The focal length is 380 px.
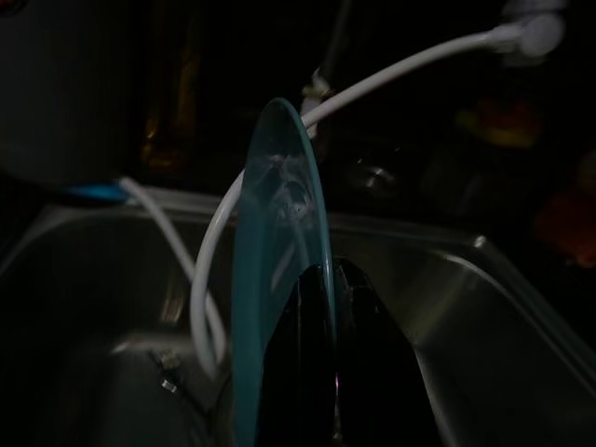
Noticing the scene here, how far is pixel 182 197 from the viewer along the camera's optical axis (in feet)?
1.319

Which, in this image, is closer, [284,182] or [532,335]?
[284,182]

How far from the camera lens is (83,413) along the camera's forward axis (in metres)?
0.377

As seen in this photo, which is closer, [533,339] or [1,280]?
[1,280]

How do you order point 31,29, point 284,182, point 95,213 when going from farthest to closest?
point 95,213, point 31,29, point 284,182

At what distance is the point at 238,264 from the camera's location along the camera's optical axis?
0.248m

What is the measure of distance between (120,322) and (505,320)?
17.09 inches

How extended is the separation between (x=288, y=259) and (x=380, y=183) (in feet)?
1.147

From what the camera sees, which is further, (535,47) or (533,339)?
(533,339)

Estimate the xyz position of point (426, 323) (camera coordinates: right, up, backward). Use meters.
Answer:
(0.166, -0.135, -0.489)

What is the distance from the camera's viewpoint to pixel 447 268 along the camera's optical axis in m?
0.470

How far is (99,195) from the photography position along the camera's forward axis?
0.345 meters

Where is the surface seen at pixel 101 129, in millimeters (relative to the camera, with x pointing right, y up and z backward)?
(-169, 76, -320)

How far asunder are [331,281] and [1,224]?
1.079ft

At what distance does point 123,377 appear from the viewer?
1.337 feet

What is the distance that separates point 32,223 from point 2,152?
0.209ft

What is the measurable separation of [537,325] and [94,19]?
0.498m

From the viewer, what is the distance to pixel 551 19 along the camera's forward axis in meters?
0.283

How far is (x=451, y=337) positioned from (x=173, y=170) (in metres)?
0.386

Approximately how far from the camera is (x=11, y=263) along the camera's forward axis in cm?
30.8

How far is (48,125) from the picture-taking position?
28.9 cm

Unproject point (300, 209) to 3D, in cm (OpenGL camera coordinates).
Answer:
(0.1, 0.5, -17.0)

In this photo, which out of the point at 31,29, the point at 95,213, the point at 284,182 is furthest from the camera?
the point at 95,213
